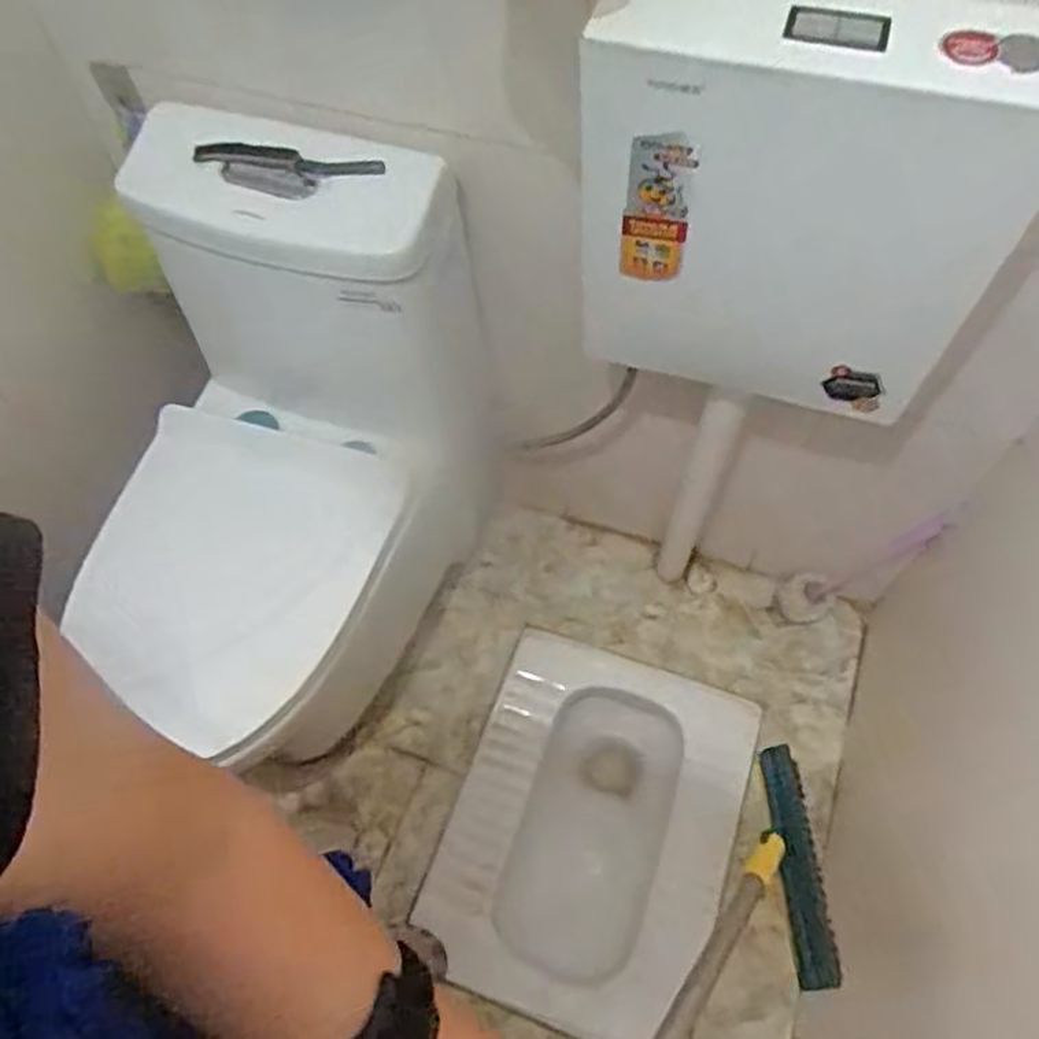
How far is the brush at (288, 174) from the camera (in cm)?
83.7
